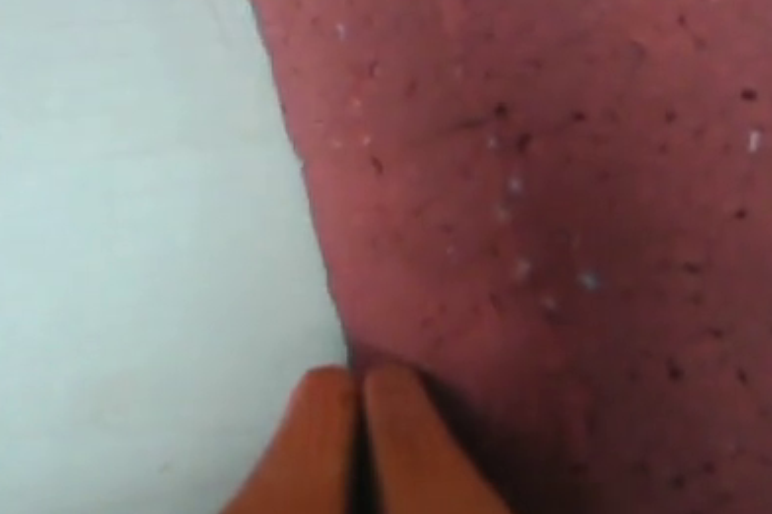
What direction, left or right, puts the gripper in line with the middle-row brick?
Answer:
Going by the photo, right.
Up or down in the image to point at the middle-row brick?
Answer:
It has to go up to point at the middle-row brick.
